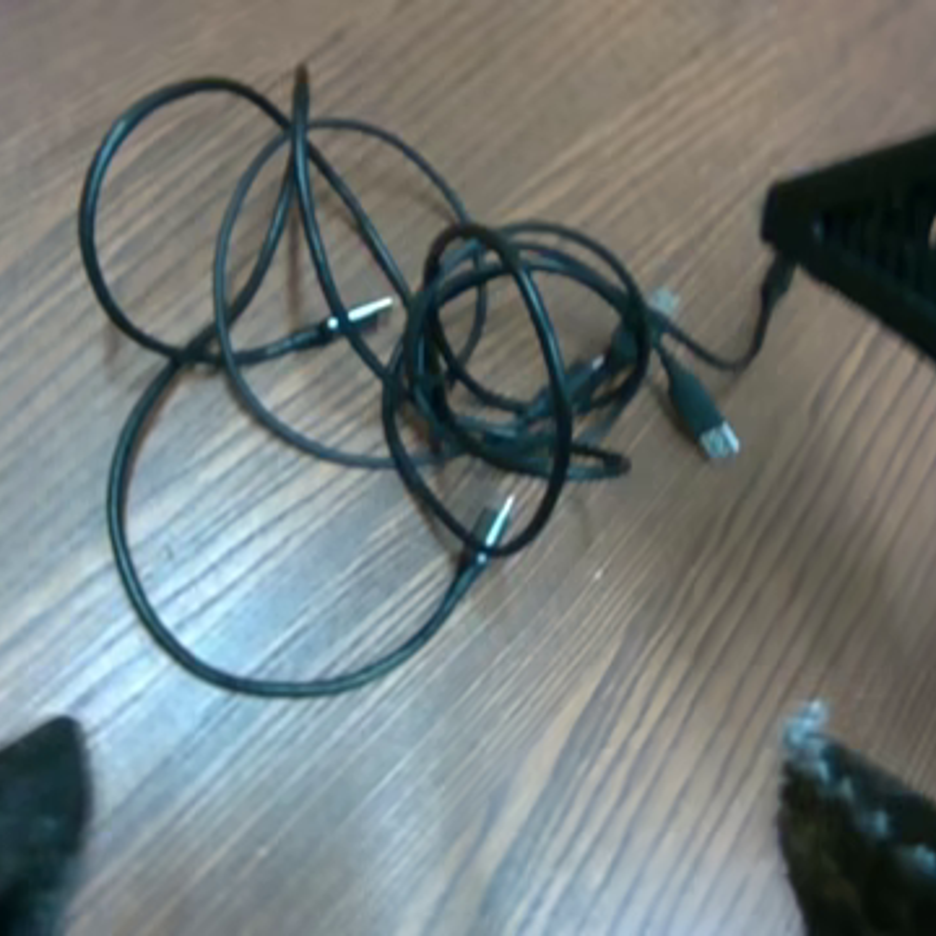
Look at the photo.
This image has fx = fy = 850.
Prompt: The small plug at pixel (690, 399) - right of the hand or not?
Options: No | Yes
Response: Yes

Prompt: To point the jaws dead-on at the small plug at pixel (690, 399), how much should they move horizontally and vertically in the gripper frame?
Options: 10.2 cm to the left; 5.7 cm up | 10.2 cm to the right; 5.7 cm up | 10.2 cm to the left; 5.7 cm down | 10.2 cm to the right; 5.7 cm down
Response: 10.2 cm to the right; 5.7 cm down

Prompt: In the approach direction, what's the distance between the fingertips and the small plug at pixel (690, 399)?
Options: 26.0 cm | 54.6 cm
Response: 26.0 cm

